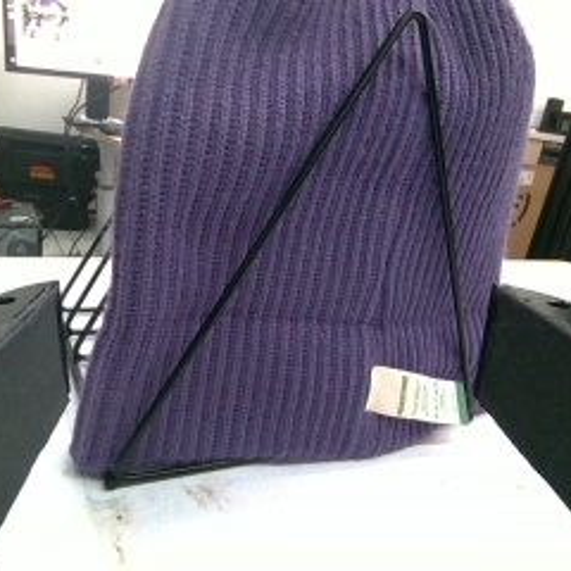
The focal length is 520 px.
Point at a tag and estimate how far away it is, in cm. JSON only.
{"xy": [417, 396], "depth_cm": 23.6}
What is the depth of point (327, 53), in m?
0.180
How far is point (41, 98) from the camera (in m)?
2.896
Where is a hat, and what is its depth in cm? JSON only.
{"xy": [312, 224], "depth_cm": 19.6}
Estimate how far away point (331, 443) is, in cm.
22.4
